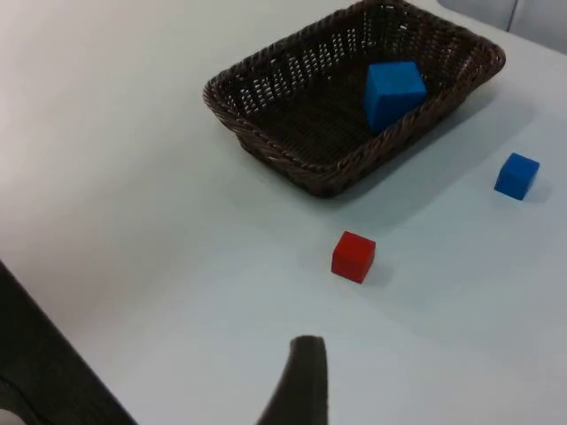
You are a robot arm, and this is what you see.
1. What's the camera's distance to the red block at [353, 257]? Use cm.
The camera is 45.6 cm from the red block at [353, 257].
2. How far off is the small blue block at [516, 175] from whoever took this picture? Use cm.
About 52.0 cm.
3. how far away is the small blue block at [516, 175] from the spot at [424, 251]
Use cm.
Around 11.9 cm.
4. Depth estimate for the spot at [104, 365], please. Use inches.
Close to 16.8 in.
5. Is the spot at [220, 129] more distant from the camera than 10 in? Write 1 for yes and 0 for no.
1
